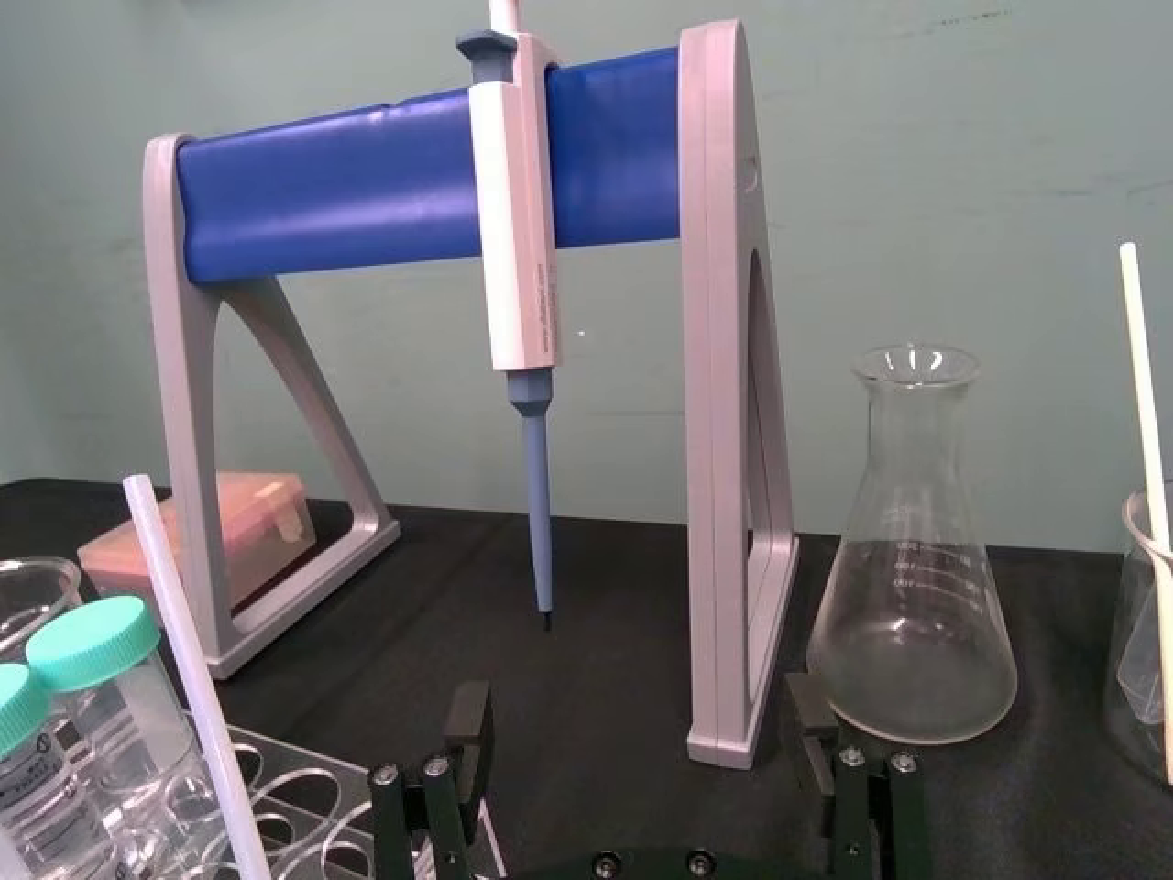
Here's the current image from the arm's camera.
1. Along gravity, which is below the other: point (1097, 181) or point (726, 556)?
Point (726, 556) is lower.
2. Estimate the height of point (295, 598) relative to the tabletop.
It's 0.015 metres up.
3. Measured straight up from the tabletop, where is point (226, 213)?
Its height is 0.235 metres.
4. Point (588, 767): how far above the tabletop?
Its height is 0.000 metres.
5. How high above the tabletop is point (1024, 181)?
It's 0.163 metres up.
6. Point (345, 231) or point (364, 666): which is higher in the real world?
It's point (345, 231).
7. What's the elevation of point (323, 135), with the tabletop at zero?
Its height is 0.261 metres.
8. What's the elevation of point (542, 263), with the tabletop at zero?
It's 0.202 metres up.
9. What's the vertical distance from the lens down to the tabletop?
It's 0.244 metres up.
